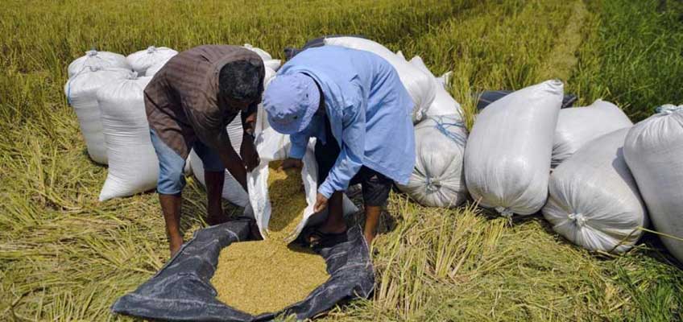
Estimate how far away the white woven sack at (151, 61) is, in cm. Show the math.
Edge pixels: (132, 70), (173, 49)
Physical size: about 33.3 cm
Size in pixels = sqrt((173 - 132)^2 + (70 - 49)^2) = 46 px
Focal length: about 450 px
Depth = focal length * physical size / size in pixels = 450 * 33.3 / 46 = 325.8 cm
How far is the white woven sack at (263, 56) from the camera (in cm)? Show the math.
Edge pixels: (243, 44), (278, 67)
Physical size: about 30.1 cm
Size in pixels = sqrt((278 - 243)^2 + (67 - 44)^2) = 42 px
Depth = focal length * physical size / size in pixels = 450 * 30.1 / 42 = 322.5 cm
